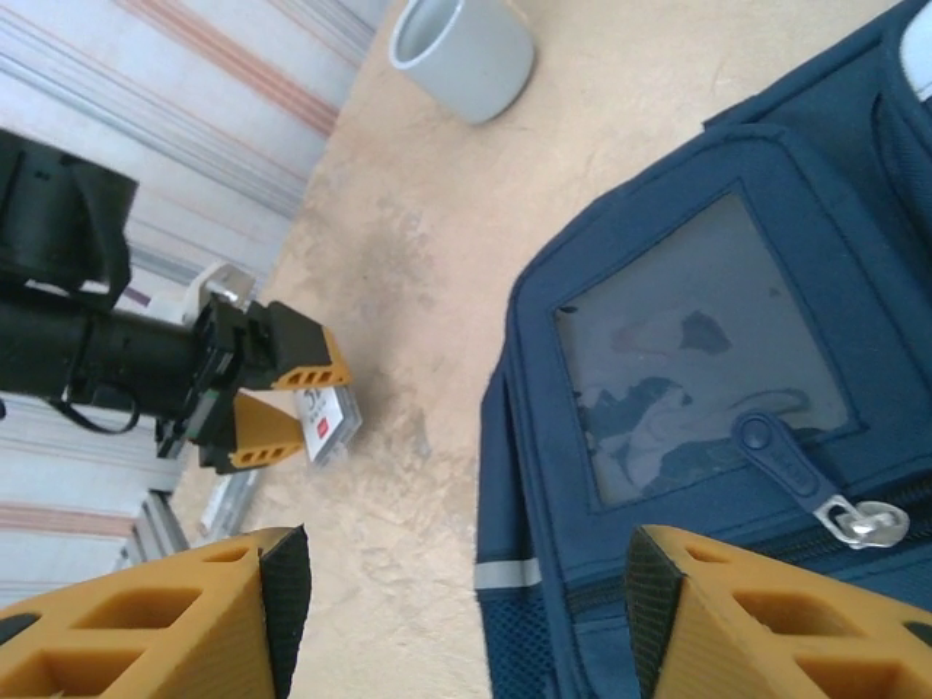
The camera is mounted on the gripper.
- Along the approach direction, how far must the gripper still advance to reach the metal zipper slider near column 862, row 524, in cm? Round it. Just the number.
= 3
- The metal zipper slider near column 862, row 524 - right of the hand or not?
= yes
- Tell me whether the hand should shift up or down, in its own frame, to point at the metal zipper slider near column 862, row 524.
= down
